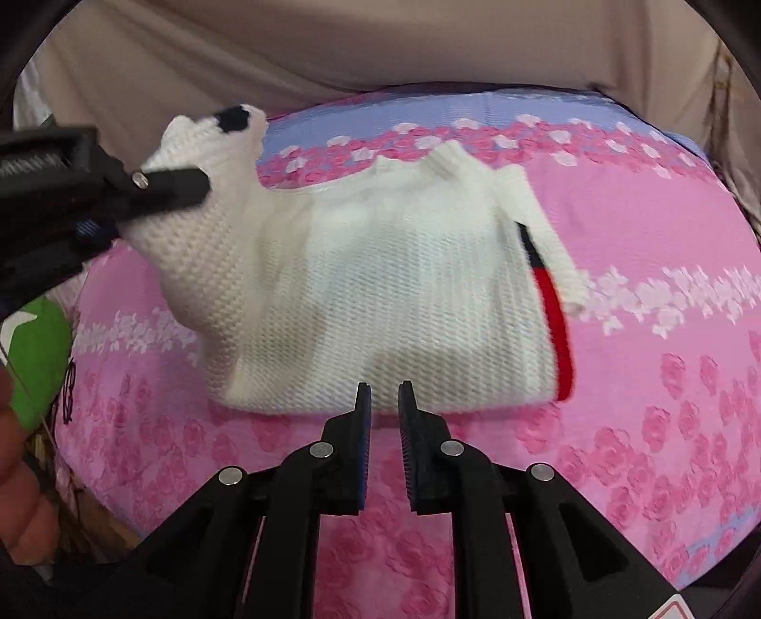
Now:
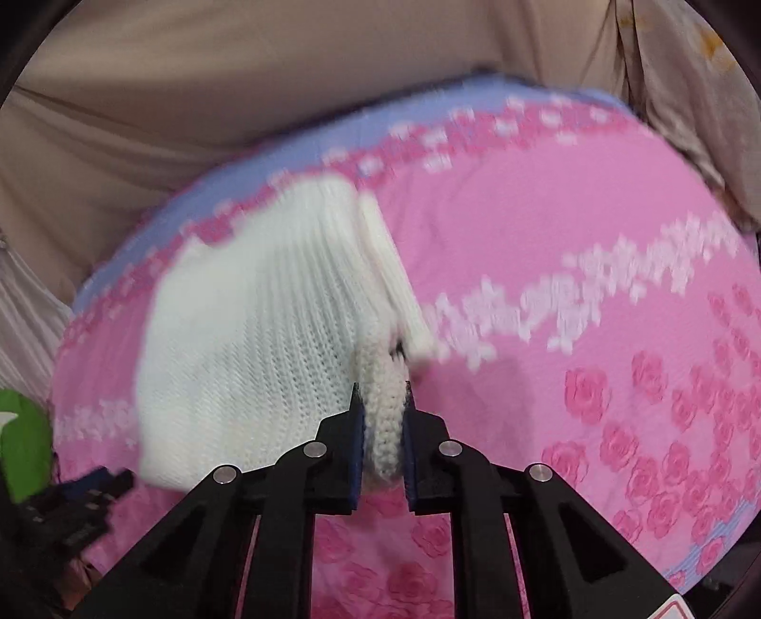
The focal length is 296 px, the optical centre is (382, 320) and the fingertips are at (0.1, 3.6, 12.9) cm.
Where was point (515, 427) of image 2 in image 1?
[630, 386]
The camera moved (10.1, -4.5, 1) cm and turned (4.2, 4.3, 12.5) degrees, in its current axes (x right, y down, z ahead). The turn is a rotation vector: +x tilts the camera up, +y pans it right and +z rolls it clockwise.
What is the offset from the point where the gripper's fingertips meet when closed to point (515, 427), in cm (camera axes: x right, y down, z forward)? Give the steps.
Match in image 1: (630, 386)
Lens distortion: too large to triangulate
Depth: about 16.2 cm
Right of the camera: about 8.3 cm
Down from the camera: about 6.6 cm
From the fingertips = (right, down, depth) - fingertips = (8.3, 6.6, 16.2) - (0.1, 3.6, 12.9) = (8.2, 3.0, 3.3) cm
Between the fingers? no
